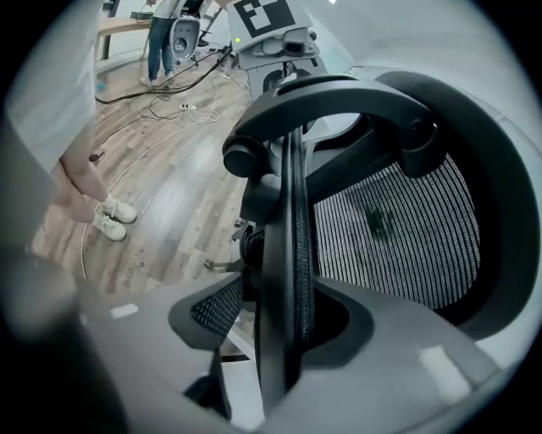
distance from camera to the spot at (x=216, y=219): 103.6 cm
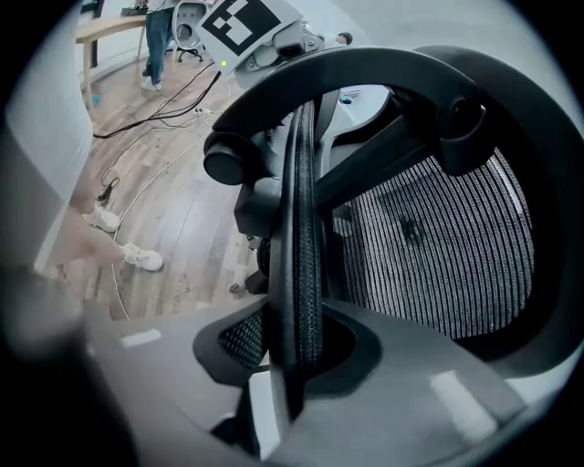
distance from camera to the spot at (x=306, y=326): 7.1 cm
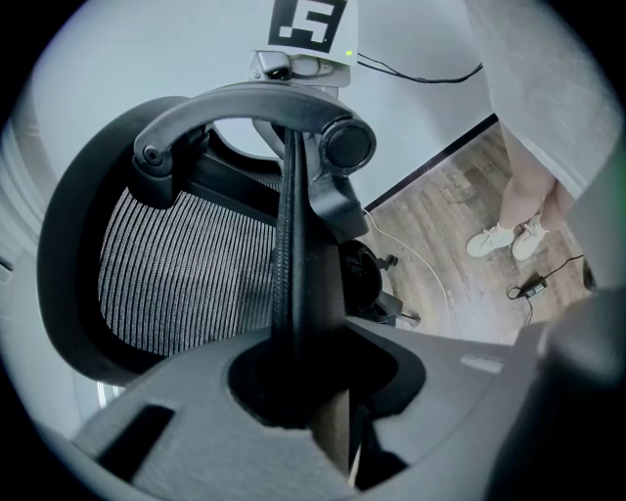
distance from camera to the spot at (x=444, y=197): 74.1 cm
